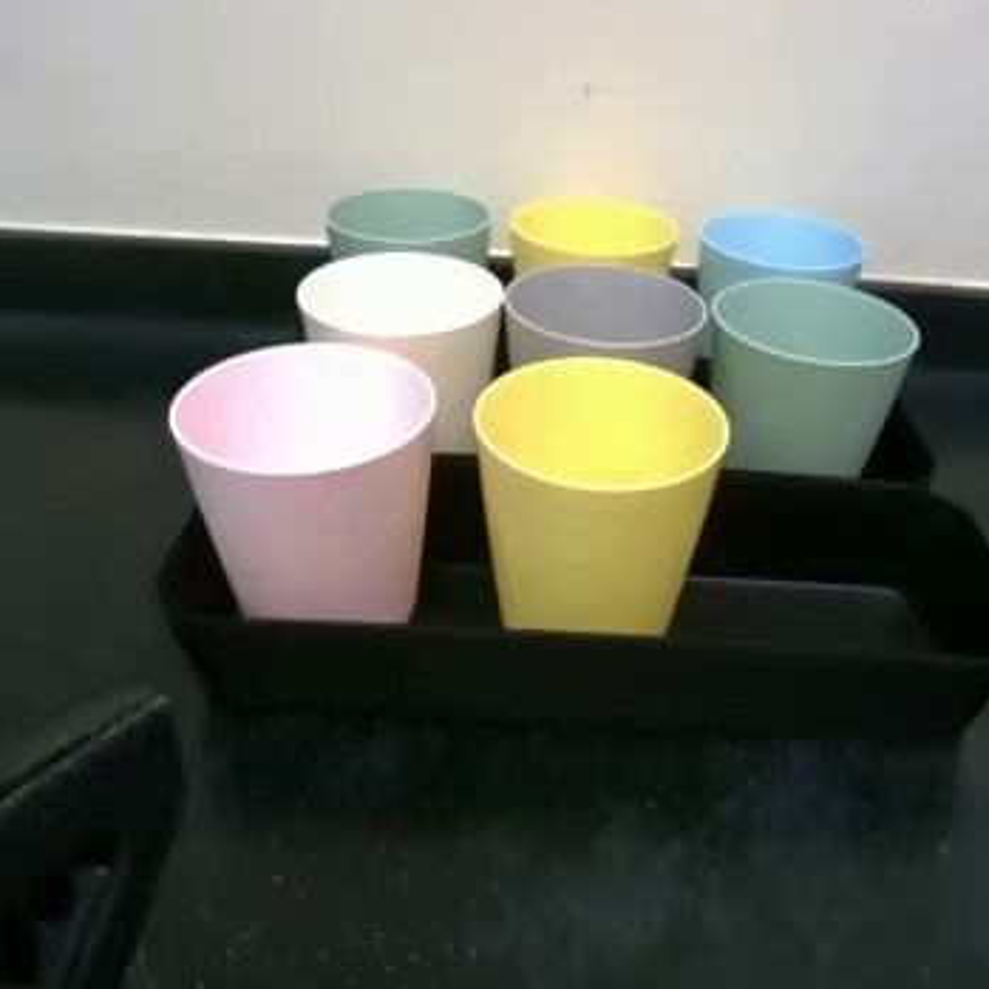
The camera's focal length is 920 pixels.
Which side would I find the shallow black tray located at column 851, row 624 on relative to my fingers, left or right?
right
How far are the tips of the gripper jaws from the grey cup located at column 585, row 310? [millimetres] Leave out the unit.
309
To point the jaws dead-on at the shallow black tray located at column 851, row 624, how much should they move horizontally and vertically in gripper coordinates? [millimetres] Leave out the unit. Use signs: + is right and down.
90, 123
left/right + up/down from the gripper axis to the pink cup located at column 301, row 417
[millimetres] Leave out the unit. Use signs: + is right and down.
-100, 40
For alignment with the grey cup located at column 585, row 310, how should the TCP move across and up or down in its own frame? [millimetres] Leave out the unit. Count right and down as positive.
-14, 34
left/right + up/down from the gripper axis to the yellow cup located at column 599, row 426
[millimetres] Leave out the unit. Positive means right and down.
-4, 47
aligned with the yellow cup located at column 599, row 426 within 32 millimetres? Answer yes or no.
No
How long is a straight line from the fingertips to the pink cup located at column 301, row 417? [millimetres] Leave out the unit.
226
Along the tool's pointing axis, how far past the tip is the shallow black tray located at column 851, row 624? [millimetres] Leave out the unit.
213
